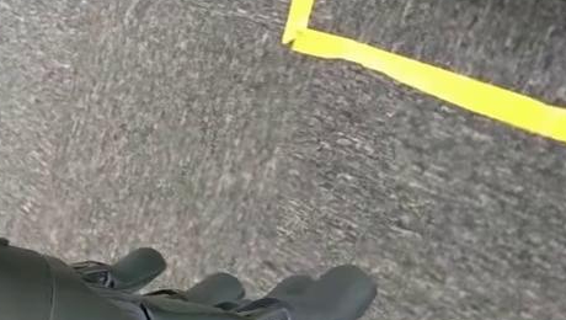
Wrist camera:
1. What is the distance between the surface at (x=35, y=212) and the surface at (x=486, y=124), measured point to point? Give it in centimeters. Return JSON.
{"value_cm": 60.3}
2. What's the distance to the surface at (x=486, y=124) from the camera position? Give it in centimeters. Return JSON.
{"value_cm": 41.8}
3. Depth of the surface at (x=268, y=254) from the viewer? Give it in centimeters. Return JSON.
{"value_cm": 51.8}
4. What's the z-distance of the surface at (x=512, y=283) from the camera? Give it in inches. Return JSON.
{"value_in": 16.2}
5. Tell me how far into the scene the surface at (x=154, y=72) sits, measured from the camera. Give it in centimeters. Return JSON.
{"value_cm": 59.9}
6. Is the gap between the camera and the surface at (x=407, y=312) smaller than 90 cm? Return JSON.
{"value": true}
